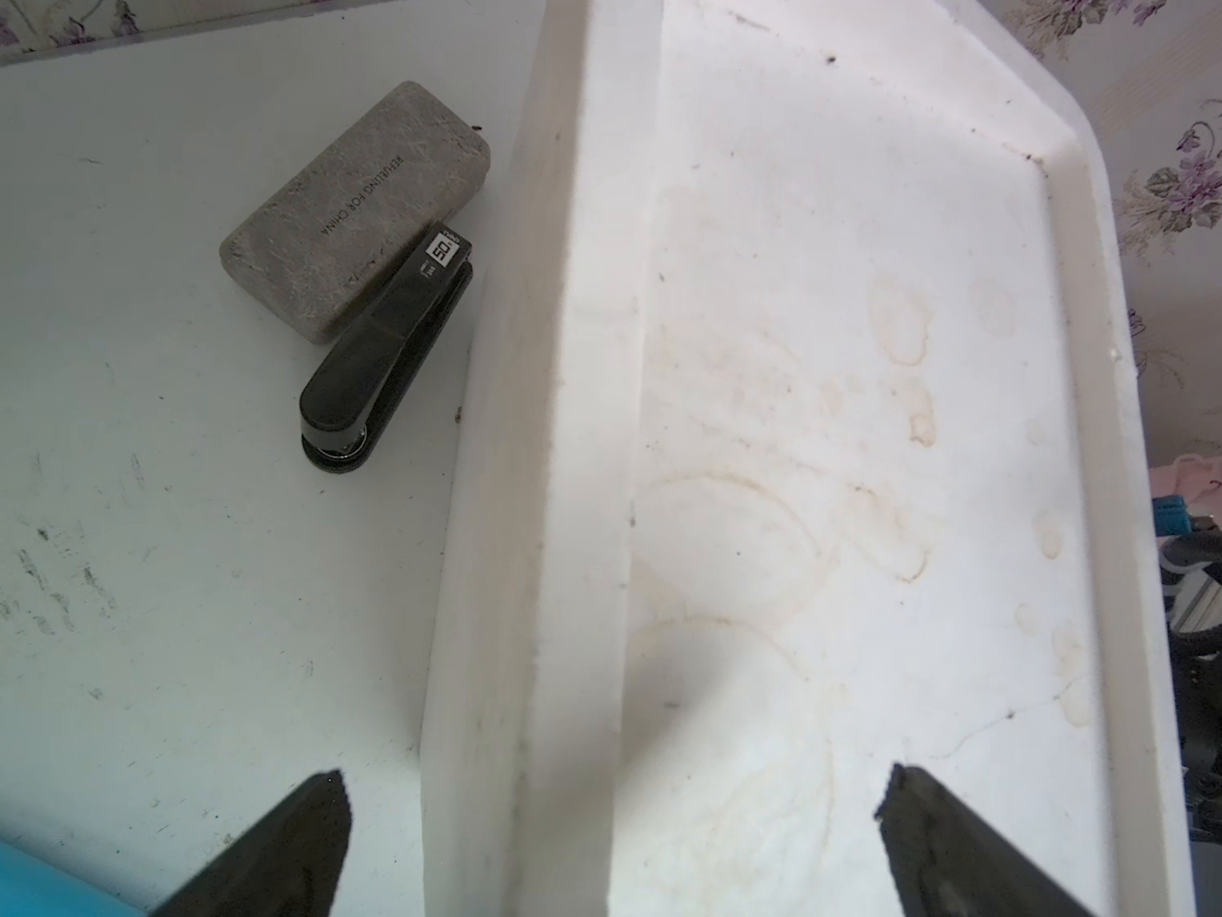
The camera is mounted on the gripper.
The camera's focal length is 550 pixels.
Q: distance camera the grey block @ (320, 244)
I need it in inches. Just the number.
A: 12.2
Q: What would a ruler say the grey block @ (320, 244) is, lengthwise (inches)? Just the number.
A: 6.3
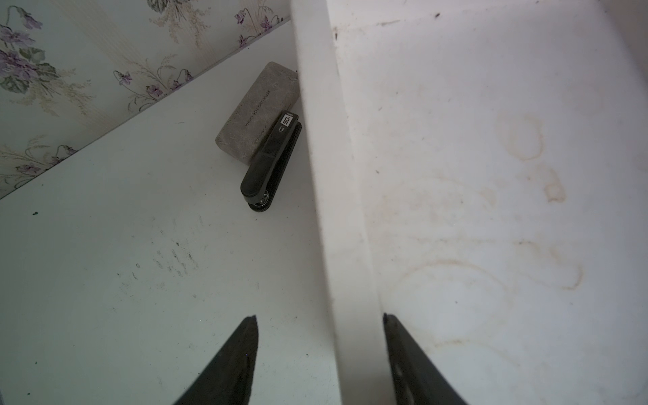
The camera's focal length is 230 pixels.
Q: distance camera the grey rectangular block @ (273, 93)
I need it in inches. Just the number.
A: 14.2
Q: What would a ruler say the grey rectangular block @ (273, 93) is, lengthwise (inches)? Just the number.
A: 6.4
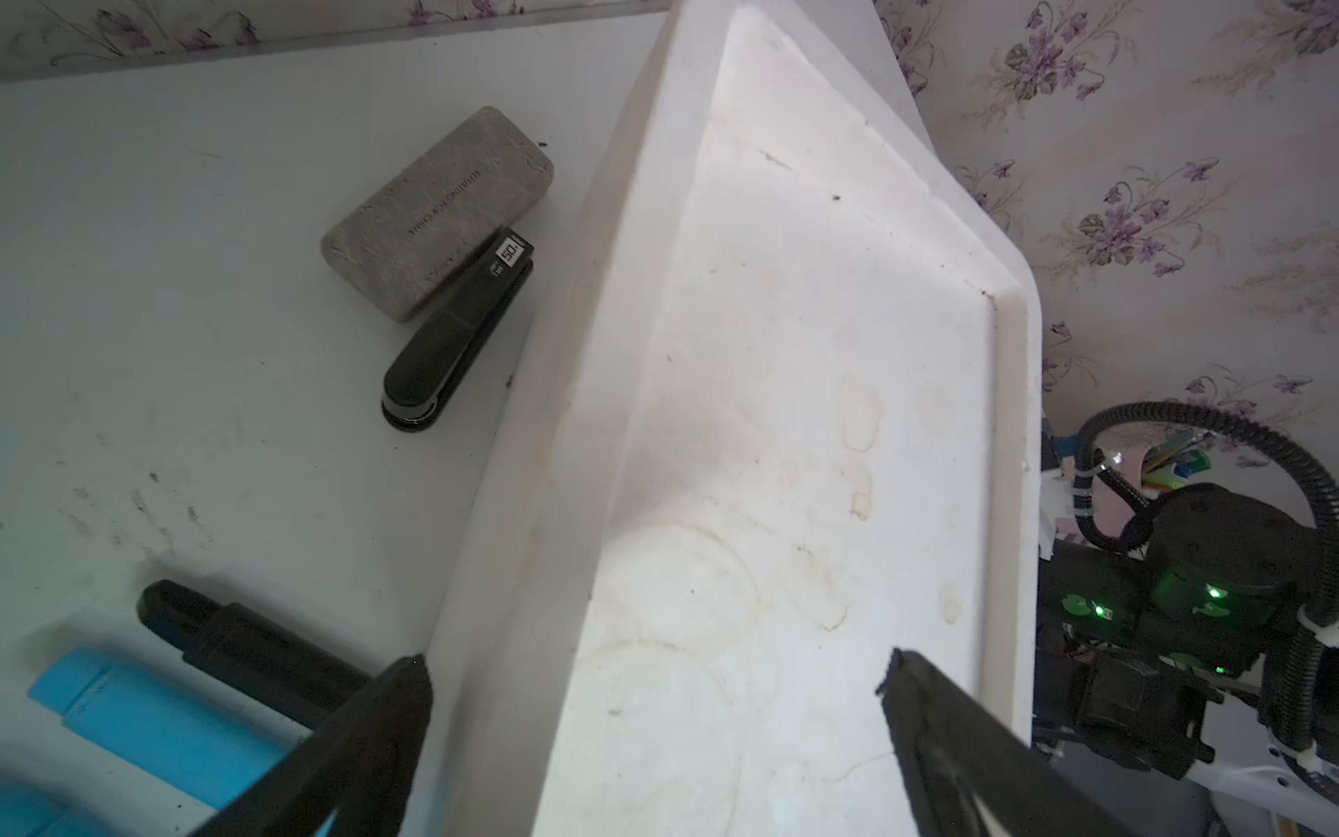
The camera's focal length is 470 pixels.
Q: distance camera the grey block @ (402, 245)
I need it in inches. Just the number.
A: 12.2
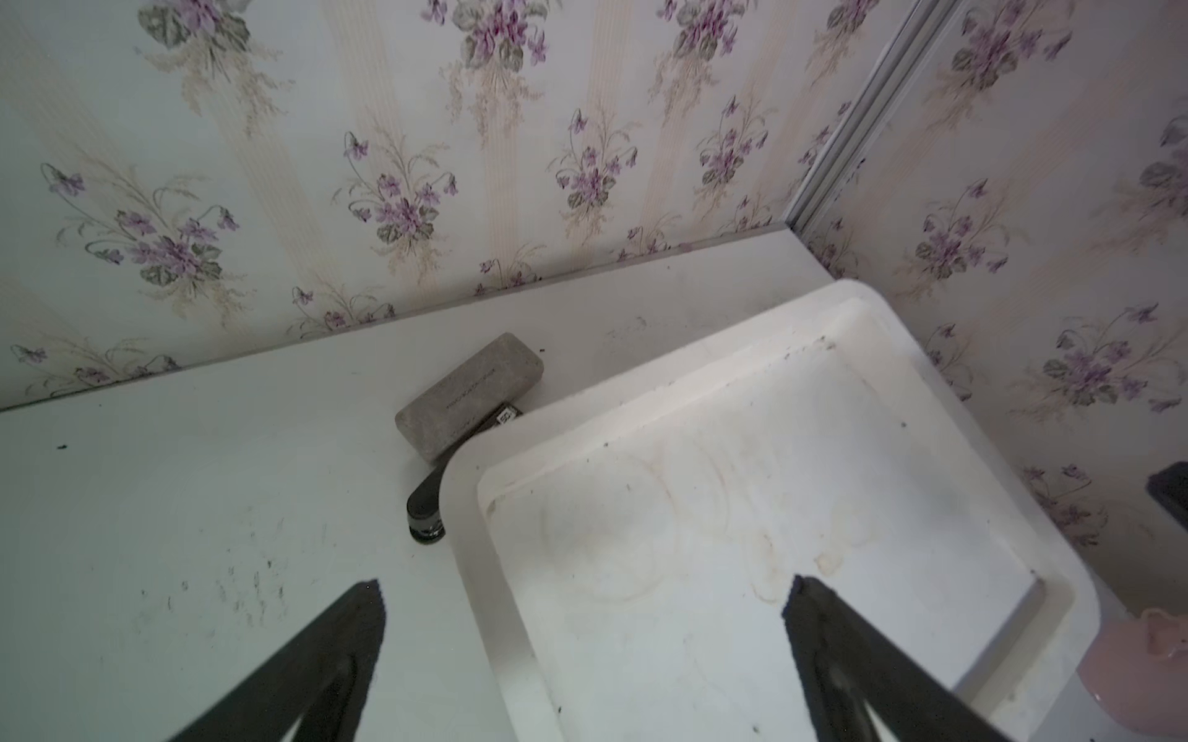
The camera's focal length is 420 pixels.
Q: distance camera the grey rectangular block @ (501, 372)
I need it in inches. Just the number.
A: 18.6
